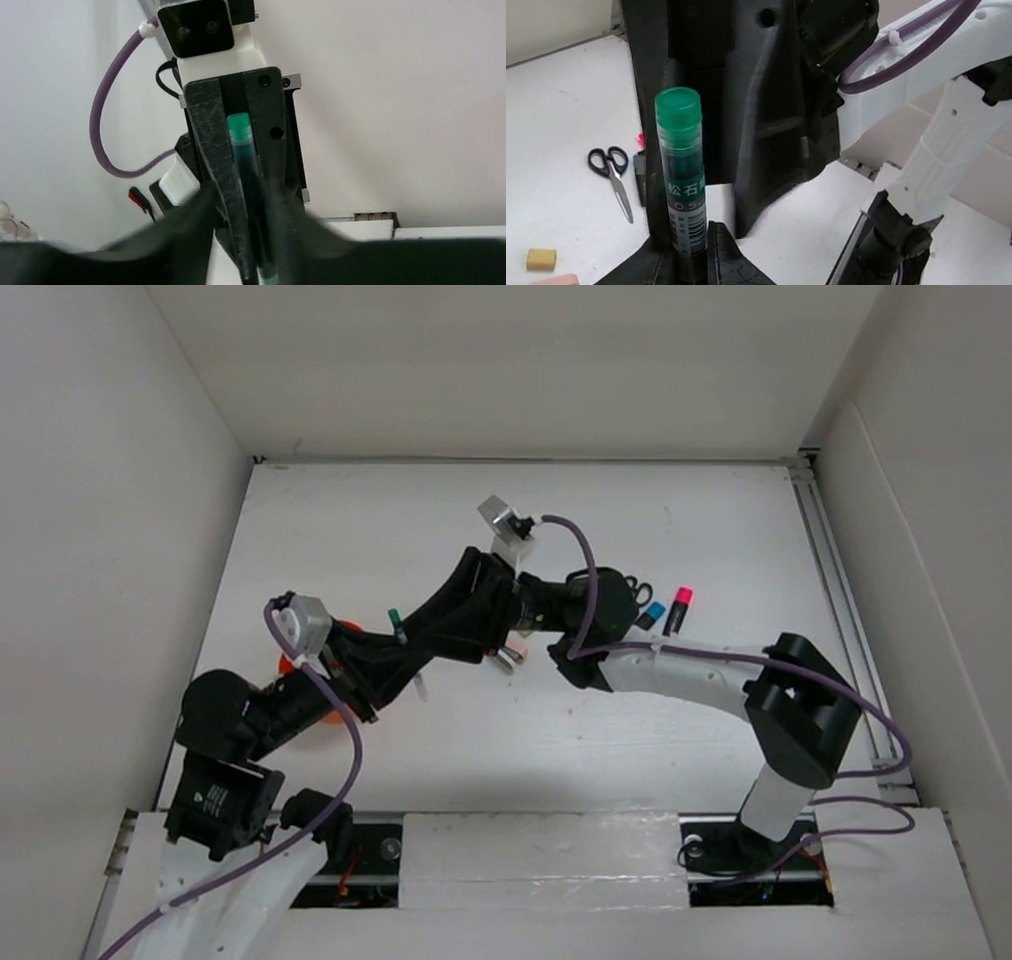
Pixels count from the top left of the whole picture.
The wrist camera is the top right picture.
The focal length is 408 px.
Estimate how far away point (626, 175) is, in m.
0.648
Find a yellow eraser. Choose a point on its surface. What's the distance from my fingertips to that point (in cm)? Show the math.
Where the fingertips would meet: pixel (696, 228), depth ≈ 14.9 cm
Yellow eraser: pixel (540, 259), depth ≈ 49.4 cm
Ahead = object depth - fingertip depth = 49.4 - 14.9 = 34.5 cm
Right of the fingertips ≈ -20.4 cm
Down from the fingertips ≈ 7.6 cm
Straight-line distance = sqrt(ahead^2 + right^2 + down^2) = sqrt(34.5^2 + (-20.4)^2 + 7.6^2) = 40.8 cm
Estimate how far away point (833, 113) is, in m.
0.281
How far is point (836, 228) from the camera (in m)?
0.682
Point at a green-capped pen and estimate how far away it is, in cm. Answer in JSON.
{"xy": [678, 188], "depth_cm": 9.7}
